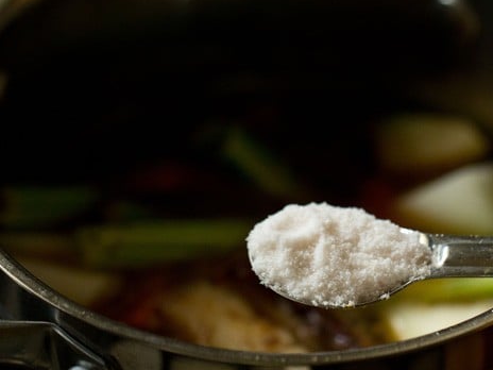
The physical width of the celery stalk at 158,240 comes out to 1.5 centimetres.
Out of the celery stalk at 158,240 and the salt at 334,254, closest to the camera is the salt.
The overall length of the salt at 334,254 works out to 4.6 centimetres.
